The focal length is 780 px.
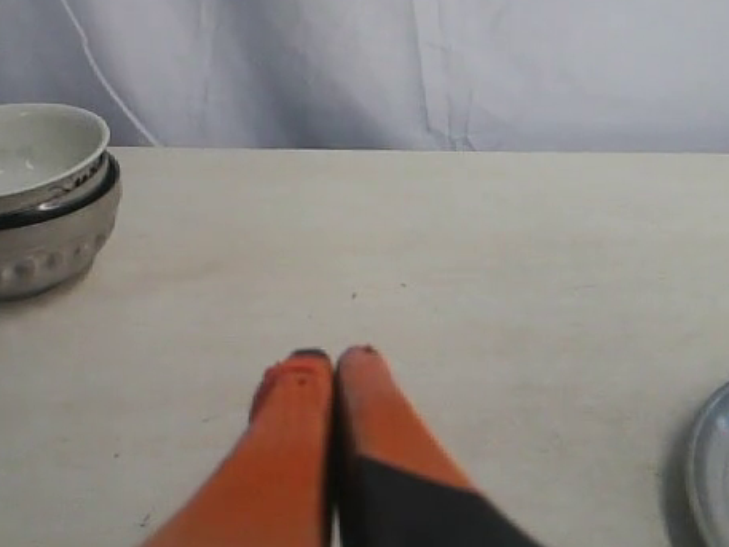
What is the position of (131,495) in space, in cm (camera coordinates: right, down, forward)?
(-10.5, 9.9, 36.2)

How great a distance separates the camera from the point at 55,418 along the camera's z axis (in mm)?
398

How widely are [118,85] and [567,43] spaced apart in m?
0.425

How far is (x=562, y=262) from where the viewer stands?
569 mm

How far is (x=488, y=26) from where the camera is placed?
2.353ft

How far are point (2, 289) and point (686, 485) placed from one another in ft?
1.217

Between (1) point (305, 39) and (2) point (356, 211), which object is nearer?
(2) point (356, 211)

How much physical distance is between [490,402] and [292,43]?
1.358 ft

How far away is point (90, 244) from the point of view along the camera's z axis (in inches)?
18.61

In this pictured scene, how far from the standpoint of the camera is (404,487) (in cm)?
8.1

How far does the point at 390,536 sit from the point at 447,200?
58.0 cm

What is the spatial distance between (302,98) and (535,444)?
0.436 m

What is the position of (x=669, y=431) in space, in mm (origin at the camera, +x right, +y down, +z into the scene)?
(156, 80, 427)

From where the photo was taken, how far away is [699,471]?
38.9 centimetres

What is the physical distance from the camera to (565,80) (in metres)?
0.758

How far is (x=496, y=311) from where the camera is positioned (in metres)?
0.507

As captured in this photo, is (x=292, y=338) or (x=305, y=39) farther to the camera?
(x=305, y=39)

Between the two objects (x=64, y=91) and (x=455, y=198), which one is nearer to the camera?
(x=455, y=198)

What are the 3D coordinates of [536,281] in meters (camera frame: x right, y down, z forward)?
(0.116, 0.005, 0.543)

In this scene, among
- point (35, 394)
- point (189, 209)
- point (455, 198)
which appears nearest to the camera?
point (35, 394)

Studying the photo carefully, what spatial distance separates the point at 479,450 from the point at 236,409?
12.4cm

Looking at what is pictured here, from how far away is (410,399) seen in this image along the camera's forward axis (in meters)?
0.431

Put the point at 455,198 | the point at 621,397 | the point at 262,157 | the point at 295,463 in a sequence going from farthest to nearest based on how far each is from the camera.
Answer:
the point at 262,157
the point at 455,198
the point at 621,397
the point at 295,463
